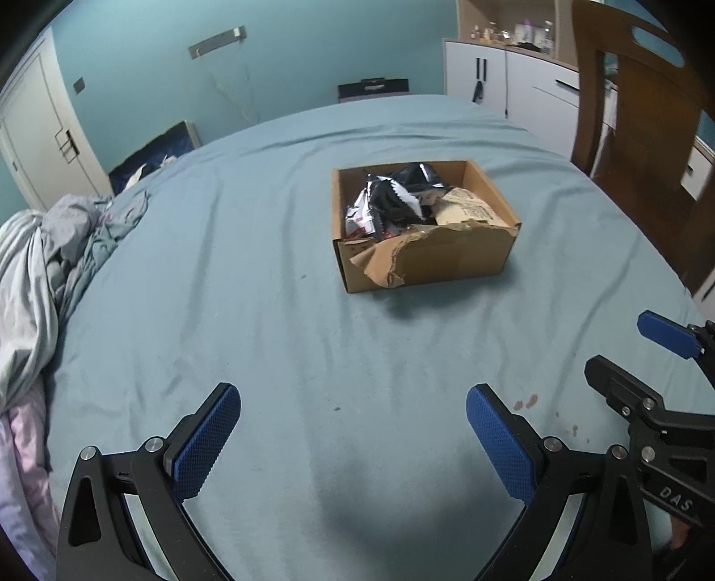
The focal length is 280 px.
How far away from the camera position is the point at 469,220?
200 mm

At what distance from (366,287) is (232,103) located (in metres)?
1.614

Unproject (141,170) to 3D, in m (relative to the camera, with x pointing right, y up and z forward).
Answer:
(-1.131, 0.719, 1.013)

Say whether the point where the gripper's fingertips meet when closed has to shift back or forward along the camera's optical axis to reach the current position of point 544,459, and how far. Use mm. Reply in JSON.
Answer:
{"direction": "back", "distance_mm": 74}

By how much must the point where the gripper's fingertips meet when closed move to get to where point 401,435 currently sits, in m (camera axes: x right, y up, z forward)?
(0.038, -0.069, 0.072)

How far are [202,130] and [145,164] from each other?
404 mm

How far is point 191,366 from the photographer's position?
0.827 ft

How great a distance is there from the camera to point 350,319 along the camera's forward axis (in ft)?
0.874

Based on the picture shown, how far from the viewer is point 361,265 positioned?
0.231 meters

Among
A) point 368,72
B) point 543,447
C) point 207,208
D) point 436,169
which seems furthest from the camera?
point 368,72

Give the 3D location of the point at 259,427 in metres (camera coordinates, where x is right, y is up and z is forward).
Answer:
(-0.082, -0.106, 0.214)

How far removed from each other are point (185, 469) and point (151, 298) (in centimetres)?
35.7

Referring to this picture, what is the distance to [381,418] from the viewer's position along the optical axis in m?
0.211

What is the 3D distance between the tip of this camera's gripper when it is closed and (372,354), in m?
0.115

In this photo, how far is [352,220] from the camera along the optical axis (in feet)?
0.764

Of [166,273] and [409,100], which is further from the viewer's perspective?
[409,100]

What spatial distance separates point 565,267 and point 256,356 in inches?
14.59

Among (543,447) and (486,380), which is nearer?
(543,447)

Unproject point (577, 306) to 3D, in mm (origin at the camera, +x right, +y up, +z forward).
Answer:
(252, -1, 237)

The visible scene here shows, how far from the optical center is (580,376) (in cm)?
19.8

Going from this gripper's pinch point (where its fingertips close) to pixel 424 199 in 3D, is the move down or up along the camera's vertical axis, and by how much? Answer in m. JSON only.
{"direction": "up", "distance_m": 0.127}

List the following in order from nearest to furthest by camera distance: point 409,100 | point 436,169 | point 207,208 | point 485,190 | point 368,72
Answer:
point 485,190 → point 436,169 → point 207,208 → point 409,100 → point 368,72

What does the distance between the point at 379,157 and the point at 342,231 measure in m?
0.291

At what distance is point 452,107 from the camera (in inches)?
23.88

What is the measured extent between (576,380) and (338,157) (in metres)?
0.498

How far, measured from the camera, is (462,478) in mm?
175
